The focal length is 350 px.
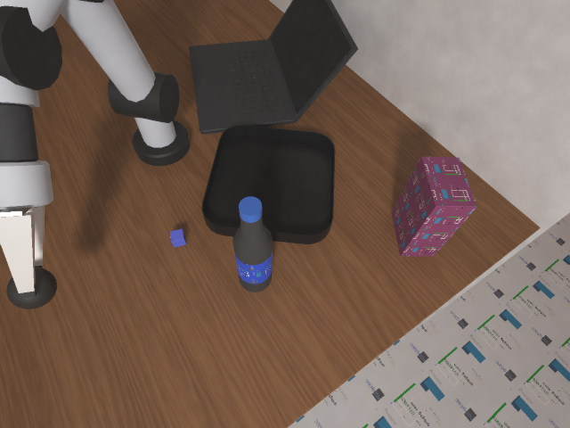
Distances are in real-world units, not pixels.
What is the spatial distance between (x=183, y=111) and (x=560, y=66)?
764 mm

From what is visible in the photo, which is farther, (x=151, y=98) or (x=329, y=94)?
(x=329, y=94)

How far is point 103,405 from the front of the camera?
1.736ft

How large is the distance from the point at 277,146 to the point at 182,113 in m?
0.258

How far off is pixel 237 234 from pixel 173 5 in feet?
3.230

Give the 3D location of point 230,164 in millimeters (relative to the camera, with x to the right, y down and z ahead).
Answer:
(-122, -110, 788)

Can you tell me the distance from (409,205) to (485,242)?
203 mm

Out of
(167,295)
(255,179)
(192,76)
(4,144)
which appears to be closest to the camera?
(4,144)

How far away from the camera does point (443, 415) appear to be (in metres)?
1.376

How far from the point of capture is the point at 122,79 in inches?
23.29

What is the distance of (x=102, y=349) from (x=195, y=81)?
2.191 ft

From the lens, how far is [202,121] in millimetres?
845

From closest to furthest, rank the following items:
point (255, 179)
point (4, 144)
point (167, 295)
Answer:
1. point (4, 144)
2. point (167, 295)
3. point (255, 179)

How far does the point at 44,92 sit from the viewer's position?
0.895m

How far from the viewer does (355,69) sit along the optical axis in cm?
98.6

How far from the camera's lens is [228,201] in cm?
73.4

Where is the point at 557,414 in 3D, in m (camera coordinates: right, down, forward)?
(1.076, 0.788, 1.396)

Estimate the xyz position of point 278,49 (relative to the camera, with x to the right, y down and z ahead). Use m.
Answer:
(-0.019, -0.456, 0.983)

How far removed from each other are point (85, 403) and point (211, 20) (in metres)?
1.061

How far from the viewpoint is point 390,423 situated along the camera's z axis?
1.355 m

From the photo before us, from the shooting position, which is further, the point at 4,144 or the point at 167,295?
the point at 167,295

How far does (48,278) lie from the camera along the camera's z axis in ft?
1.592
